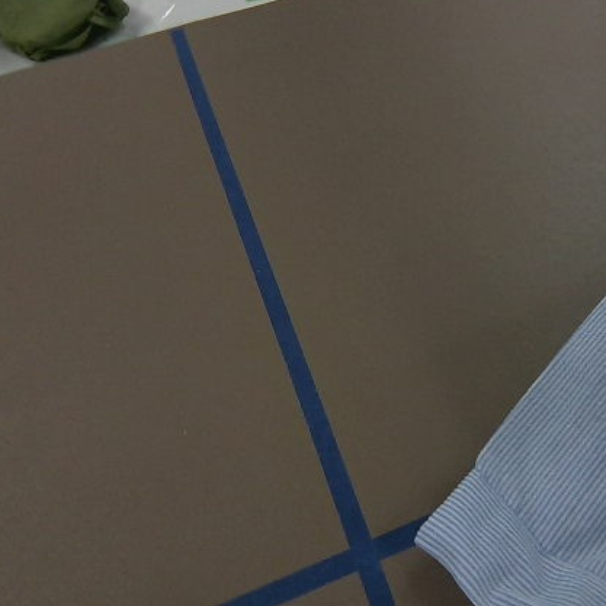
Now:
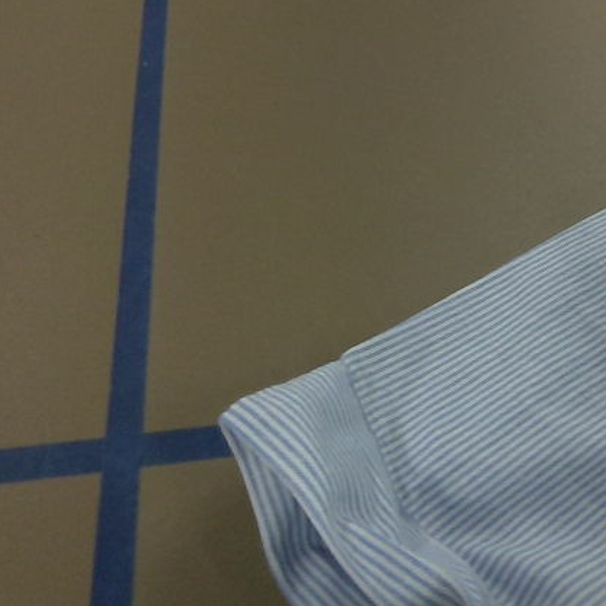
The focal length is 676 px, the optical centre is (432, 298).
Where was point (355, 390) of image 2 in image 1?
[490, 483]
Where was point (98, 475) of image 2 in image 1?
[356, 573]
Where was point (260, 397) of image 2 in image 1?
[447, 504]
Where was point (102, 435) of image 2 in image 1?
[347, 547]
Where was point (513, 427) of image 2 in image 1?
[599, 472]
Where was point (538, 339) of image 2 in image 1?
[597, 404]
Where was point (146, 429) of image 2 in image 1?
[372, 536]
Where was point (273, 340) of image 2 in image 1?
[427, 455]
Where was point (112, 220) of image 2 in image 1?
[292, 400]
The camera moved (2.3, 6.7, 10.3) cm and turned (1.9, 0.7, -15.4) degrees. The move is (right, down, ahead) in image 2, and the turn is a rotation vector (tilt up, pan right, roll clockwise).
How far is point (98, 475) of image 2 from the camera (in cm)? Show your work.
Match in image 1: (356, 573)
Lens distortion: small
With the camera's turn undone = (356, 573) rotated by (-1.9, -0.7, 15.4) degrees = (272, 568)
Disparity in x = 272 - 98 = 174 px
Pixels from centre = 272 - 432 = -160 px
Depth = (focal length · move right - pixels from centre · move ahead) / disparity = (676 · 2.3 - (-160) · 10.3) / 174 = (1554.8 - (-1648)) / 174 = 3202.8 / 174 = 18.4 cm
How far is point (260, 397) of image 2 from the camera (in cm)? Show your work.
Match in image 1: (447, 504)
Lens distortion: small
With the camera's turn undone = (447, 504) rotated by (-1.9, -0.7, 15.4) degrees = (380, 524)
Disparity in y = 524 - 397 = 127 px
Pixels from centre = 524 - 298 = 226 px
Depth = (focal length · move down - pixels from centre · move ahead) / disparity = (676 · 6.7 - 226 · 10.3) / 127 = (4529.2 - 2327.8) / 127 = 2201.4 / 127 = 17.3 cm
